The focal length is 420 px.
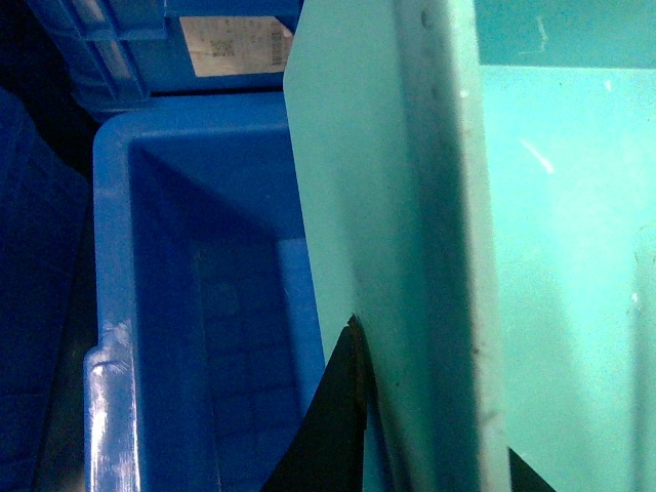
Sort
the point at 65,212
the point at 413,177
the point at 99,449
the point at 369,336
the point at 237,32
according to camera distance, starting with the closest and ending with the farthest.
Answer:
the point at 413,177 < the point at 369,336 < the point at 99,449 < the point at 237,32 < the point at 65,212

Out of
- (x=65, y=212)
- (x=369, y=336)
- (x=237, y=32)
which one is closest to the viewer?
(x=369, y=336)

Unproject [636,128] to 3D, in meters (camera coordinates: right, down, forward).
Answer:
(0.129, -0.055, 0.178)

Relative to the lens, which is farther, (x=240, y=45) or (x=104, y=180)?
(x=240, y=45)

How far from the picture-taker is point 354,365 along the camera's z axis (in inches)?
3.21

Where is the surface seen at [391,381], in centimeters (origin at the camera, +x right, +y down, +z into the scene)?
(1.0, 2.4, 7.7)

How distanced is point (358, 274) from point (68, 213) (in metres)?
0.500

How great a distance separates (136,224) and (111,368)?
69 millimetres

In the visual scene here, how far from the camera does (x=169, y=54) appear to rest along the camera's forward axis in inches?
13.37

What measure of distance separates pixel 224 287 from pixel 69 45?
8.92 inches

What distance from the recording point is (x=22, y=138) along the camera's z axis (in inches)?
14.71

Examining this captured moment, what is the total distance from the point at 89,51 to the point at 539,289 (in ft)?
1.216

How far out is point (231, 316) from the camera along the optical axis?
0.342m

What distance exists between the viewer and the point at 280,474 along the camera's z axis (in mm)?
61

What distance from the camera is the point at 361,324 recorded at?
9.1cm

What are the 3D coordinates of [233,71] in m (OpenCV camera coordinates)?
(-0.093, -0.165, 0.369)

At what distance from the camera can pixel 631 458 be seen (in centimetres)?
16.3

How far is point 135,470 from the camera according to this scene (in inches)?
6.16

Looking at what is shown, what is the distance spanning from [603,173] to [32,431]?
1.729 feet

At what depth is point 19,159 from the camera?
1.296 ft

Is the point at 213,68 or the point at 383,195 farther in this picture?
the point at 213,68

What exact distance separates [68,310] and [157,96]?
263 mm

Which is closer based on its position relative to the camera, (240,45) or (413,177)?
(413,177)
